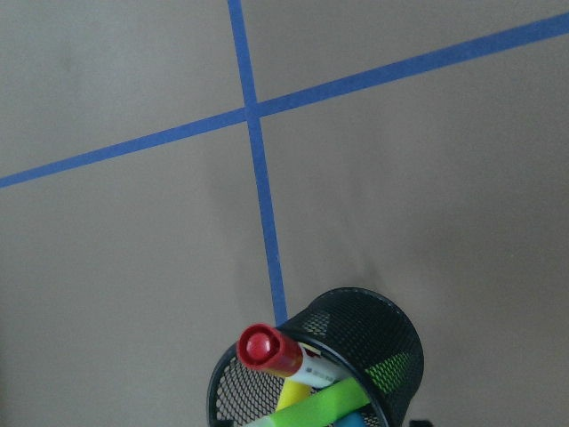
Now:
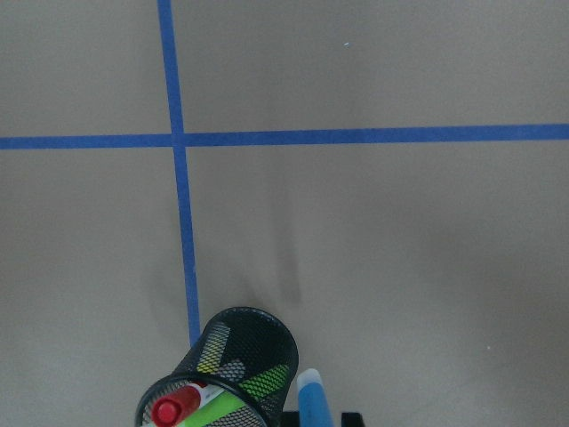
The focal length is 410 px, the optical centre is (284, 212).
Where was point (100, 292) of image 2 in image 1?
[183, 299]
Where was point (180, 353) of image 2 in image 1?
hidden
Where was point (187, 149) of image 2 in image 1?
[261, 119]
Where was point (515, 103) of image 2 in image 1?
out of view
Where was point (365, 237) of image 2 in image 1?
[488, 180]
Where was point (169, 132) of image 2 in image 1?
[242, 105]
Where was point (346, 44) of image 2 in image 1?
out of view
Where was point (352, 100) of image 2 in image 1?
[443, 14]
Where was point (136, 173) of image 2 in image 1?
[212, 157]
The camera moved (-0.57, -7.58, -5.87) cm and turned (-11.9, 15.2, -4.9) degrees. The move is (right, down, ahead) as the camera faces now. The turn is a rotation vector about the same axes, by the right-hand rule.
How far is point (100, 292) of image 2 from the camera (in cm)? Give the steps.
Same point in image 1: (183, 299)
Lens distortion: small
Corrected for the turn = (183, 299) rotated by (11.9, -15.2, 4.9) degrees = (56, 202)
Disparity in y = 202 - 292 = -90 px
Pixels from centre = 202 - 212 = -10 px
Depth = (focal length * move down - pixels from centre * move ahead) / disparity = (410 * (-7.58) - (-10) * (-5.87)) / (-90) = (-3107.8 - 58.7) / (-90) = -3166.5 / (-90) = 35.2 cm
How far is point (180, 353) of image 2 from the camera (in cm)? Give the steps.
Same point in image 1: hidden, so can't triangulate
Estimated depth ~ 34.9 cm
